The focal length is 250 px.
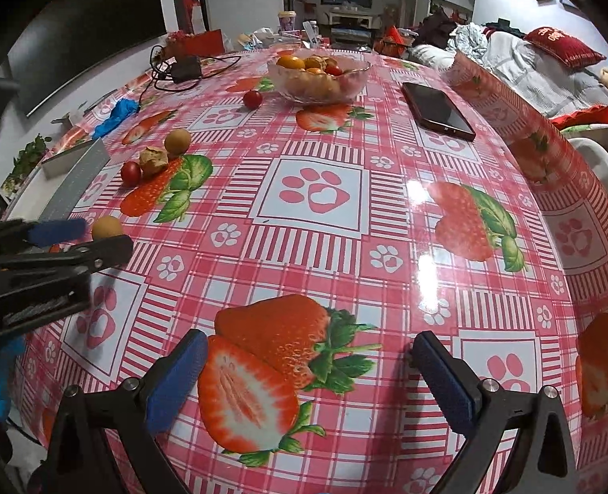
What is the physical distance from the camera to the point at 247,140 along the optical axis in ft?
0.69

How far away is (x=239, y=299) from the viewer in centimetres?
12.2

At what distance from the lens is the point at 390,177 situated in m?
0.17

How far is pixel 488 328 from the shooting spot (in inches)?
4.20

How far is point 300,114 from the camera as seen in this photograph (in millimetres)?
240

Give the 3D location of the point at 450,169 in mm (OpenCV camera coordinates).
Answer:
(131, -72, 186)

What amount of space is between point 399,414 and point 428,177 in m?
0.17

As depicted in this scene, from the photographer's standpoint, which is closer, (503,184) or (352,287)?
(352,287)

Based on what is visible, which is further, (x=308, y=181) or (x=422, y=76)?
(x=422, y=76)

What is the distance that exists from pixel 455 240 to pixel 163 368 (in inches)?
6.87

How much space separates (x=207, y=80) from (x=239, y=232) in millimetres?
403

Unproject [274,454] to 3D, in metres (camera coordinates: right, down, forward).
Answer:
(-0.014, 0.090, 0.079)

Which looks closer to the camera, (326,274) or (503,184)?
(326,274)

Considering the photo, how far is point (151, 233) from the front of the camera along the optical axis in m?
0.15

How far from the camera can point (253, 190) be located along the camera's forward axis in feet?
0.55

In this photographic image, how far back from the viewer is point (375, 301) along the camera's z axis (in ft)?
0.40

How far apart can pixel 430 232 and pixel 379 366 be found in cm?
9.2

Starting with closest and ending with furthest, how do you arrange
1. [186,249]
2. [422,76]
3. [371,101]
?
[186,249]
[371,101]
[422,76]

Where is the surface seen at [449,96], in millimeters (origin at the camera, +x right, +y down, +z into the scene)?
(249, -267, 313)

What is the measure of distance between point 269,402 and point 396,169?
183 millimetres

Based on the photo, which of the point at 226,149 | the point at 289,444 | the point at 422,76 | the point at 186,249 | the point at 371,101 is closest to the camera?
the point at 289,444

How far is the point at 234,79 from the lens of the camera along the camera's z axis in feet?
1.12

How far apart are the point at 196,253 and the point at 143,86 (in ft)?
1.98
